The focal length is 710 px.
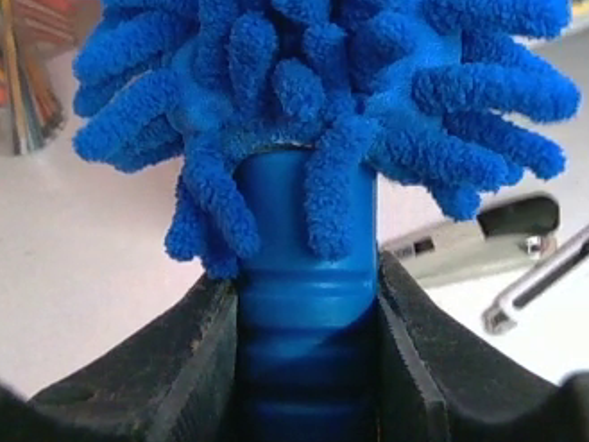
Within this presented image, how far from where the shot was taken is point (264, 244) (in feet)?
0.379

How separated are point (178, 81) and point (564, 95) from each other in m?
0.062

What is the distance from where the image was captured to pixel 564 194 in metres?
0.615

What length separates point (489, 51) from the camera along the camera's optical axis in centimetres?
11.6

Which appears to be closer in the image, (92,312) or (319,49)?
(319,49)

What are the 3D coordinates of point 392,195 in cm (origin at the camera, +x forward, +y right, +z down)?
(62.7, 8.8, -2.3)

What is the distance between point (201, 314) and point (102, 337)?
1.609 ft

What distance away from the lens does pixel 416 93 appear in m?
0.110

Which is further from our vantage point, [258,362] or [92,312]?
[92,312]

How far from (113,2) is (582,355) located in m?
0.499

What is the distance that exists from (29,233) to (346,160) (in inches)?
22.81

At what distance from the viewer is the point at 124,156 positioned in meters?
0.130

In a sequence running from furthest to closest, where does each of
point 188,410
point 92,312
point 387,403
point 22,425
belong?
point 92,312
point 387,403
point 188,410
point 22,425

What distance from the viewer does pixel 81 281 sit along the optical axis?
0.601 meters

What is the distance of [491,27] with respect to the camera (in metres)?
0.109

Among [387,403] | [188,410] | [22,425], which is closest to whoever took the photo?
[22,425]

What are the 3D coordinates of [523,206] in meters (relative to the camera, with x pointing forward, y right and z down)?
(0.541, 0.178, -0.011)

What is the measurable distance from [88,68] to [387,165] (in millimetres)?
55

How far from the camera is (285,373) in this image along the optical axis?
0.114m

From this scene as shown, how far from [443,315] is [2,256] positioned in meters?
0.585

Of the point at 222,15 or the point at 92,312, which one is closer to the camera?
the point at 222,15

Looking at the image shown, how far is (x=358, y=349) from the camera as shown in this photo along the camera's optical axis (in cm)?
11.6

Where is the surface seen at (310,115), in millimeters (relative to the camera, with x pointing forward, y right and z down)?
(106, 3, -16)
